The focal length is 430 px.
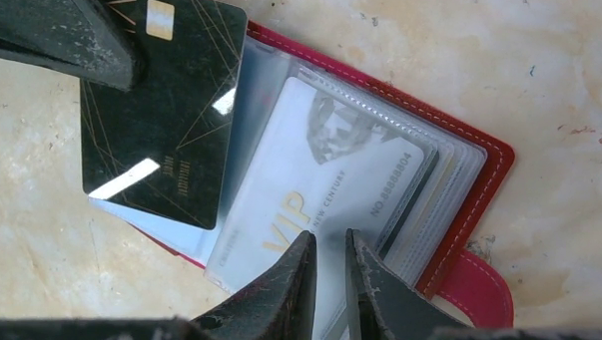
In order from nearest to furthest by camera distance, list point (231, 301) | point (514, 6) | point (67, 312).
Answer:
point (231, 301) → point (514, 6) → point (67, 312)

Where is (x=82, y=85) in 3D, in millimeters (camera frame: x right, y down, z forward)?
(-74, -29, 155)

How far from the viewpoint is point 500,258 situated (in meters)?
0.15

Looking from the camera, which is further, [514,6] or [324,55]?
[324,55]

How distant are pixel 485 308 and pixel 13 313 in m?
0.25

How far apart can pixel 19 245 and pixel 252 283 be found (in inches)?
7.77

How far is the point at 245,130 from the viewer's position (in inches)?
6.33

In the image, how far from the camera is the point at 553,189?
0.14 meters

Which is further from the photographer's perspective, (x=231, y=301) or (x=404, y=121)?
(x=404, y=121)

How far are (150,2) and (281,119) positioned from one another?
0.177 ft

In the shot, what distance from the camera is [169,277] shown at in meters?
0.21

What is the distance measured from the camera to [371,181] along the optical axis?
143mm

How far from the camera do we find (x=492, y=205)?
14.8 cm

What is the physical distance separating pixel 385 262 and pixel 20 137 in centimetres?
18.8

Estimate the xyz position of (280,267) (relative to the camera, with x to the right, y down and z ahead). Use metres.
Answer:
(-0.005, 0.024, 0.107)

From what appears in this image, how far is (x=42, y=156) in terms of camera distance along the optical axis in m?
0.22

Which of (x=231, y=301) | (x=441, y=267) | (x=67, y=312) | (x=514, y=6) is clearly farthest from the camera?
(x=67, y=312)

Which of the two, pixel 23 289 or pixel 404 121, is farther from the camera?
pixel 23 289

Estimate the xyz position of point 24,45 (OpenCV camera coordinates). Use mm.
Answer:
(-85, -39, 143)

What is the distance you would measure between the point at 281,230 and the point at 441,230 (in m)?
0.06

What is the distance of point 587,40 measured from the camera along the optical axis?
12.8 cm

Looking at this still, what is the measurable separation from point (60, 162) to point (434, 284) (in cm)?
18.1

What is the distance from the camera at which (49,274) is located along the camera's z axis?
0.774 ft
